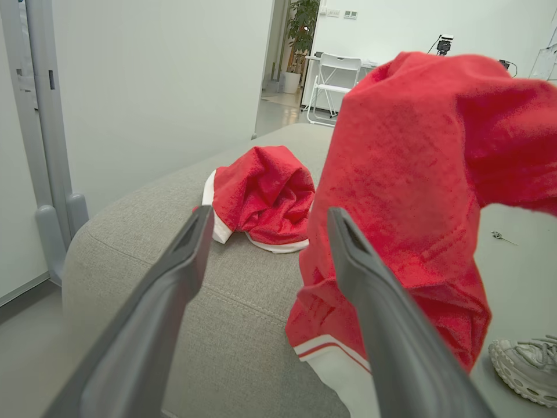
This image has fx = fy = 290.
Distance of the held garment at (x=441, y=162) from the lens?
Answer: 14.3 centimetres.
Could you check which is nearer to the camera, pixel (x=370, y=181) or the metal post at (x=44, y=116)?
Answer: Pixel (x=370, y=181).
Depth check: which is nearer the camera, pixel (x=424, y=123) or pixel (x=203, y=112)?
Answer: Pixel (x=424, y=123).
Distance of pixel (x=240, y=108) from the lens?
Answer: 121.4 centimetres.
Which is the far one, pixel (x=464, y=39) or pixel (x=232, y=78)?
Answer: Pixel (x=464, y=39).
